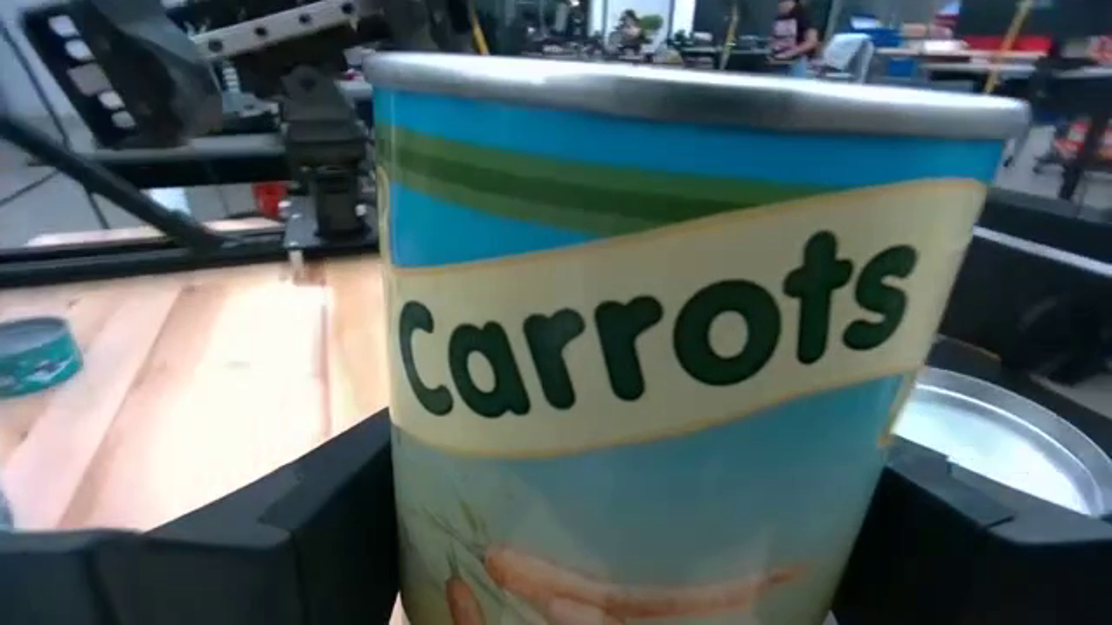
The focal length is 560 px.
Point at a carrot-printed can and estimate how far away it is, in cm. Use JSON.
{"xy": [678, 233], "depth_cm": 5.0}
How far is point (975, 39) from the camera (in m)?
2.469
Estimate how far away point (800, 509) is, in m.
0.061
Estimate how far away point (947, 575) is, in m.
0.063
